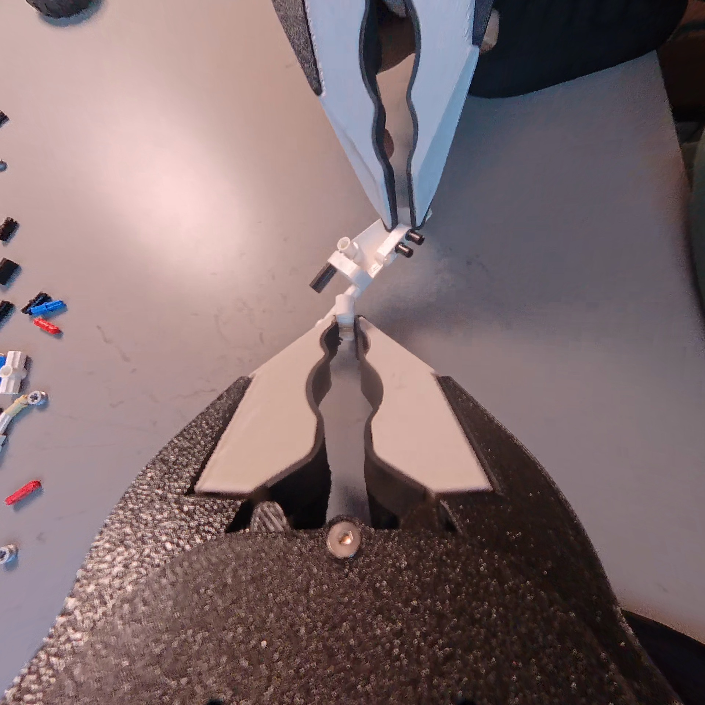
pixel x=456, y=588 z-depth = 2 inches.
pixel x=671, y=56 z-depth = 11 inches.
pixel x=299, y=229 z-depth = 8 inches.
